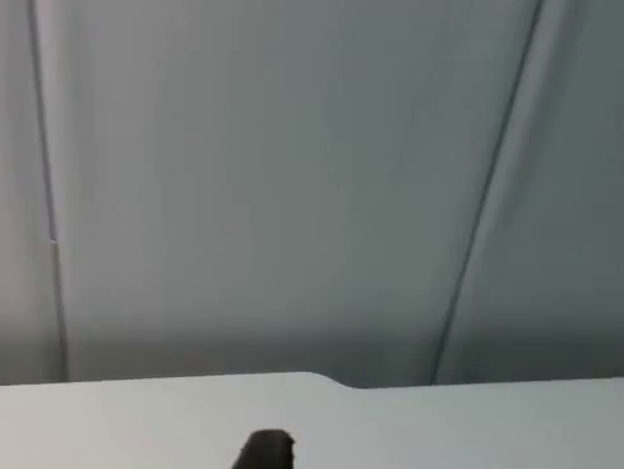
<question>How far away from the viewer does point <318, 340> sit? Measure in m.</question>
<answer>about 0.841 metres</answer>
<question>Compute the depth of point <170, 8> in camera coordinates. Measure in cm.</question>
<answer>about 62.5 centimetres</answer>
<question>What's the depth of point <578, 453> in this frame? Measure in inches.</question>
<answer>about 29.3 inches</answer>
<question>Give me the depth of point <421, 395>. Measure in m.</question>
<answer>about 0.790 metres</answer>
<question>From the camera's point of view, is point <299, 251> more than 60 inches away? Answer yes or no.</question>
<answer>no</answer>
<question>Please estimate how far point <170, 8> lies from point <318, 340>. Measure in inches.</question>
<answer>about 15.0 inches</answer>
